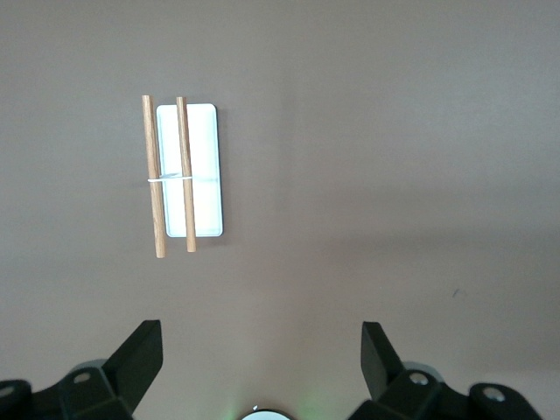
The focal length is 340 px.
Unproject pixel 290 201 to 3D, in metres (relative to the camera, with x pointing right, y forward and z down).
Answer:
(0.015, 0.632, -0.022)

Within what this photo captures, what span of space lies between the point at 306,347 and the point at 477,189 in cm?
44.5

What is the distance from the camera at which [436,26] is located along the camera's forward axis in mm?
574

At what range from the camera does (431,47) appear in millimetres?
580

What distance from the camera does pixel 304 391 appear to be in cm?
69.7

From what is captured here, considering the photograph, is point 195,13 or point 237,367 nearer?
point 195,13

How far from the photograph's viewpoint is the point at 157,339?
14.7 cm

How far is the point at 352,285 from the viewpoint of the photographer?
656mm

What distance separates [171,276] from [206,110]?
1.062 feet

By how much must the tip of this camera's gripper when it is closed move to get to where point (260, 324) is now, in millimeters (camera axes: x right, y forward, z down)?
(-34, 510, 158)

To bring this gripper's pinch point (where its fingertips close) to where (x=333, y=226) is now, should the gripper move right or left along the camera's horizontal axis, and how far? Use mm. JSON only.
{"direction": "right", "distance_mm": 106}

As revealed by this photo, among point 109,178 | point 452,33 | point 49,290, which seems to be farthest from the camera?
point 49,290

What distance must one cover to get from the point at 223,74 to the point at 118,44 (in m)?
0.193

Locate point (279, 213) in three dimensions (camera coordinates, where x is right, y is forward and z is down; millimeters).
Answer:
(-6, 636, 0)

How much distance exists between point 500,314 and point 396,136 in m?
0.406

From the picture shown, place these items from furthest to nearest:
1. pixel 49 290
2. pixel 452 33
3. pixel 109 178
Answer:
pixel 49 290, pixel 109 178, pixel 452 33

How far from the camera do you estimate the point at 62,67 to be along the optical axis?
60.3 cm

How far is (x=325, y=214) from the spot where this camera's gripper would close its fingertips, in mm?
482

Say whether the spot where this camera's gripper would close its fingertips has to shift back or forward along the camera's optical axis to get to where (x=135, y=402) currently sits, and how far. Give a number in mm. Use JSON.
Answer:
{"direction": "back", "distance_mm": 39}

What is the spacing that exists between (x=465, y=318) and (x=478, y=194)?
245 mm

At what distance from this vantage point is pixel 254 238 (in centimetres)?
64.5

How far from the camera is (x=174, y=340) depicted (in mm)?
686

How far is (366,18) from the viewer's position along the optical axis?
575 millimetres

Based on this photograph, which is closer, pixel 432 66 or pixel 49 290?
pixel 432 66

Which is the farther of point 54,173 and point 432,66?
point 54,173

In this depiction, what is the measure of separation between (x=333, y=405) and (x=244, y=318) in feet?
0.868

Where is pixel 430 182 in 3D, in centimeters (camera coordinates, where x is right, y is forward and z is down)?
(27.1, 61.8, -5.7)
